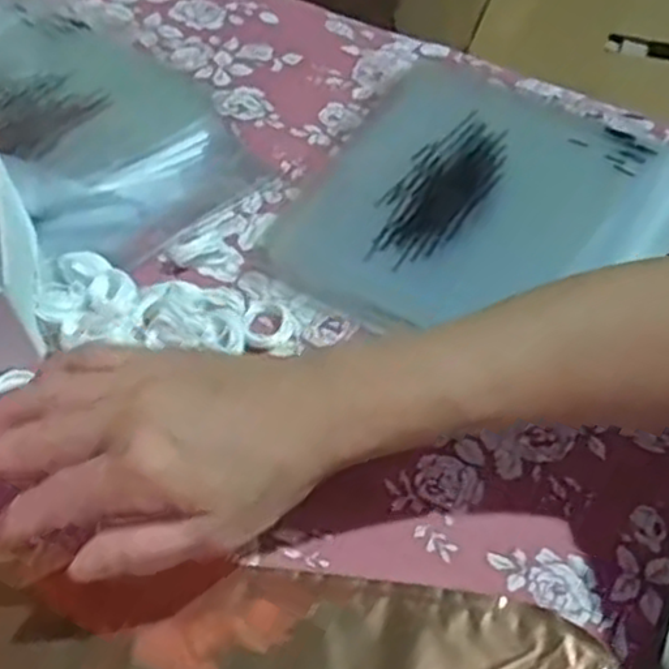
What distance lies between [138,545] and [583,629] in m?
0.198

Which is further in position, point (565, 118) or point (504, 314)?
point (565, 118)

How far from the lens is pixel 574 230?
548mm

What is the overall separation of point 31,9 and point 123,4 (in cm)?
6.7

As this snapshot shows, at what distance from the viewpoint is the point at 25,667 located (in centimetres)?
42.2

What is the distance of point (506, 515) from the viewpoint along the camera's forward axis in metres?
0.446

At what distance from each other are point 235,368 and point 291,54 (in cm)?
35.0

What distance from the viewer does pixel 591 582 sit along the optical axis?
0.423 metres

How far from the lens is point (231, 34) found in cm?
68.2

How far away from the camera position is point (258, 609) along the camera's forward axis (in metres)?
0.428

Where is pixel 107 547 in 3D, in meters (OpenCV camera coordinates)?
(-0.089, 0.084, 0.374)

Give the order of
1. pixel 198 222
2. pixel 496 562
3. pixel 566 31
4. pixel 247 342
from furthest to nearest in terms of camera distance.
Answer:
pixel 566 31 > pixel 198 222 > pixel 247 342 > pixel 496 562

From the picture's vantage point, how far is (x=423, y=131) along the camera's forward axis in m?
0.596

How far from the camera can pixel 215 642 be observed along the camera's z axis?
42.2cm

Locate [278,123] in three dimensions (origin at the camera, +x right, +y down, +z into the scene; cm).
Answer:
(-3.9, -14.6, 62.5)

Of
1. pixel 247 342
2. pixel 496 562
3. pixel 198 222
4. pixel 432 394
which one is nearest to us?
pixel 432 394

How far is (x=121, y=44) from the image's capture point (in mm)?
675

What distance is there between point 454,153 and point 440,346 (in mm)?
232

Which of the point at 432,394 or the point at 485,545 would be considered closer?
the point at 432,394

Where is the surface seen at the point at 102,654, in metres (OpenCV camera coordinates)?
(-0.103, 0.142, 0.425)

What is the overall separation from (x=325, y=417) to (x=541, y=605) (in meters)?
0.140

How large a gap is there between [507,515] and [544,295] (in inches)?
4.56

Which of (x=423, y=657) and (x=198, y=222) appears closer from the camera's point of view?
(x=423, y=657)
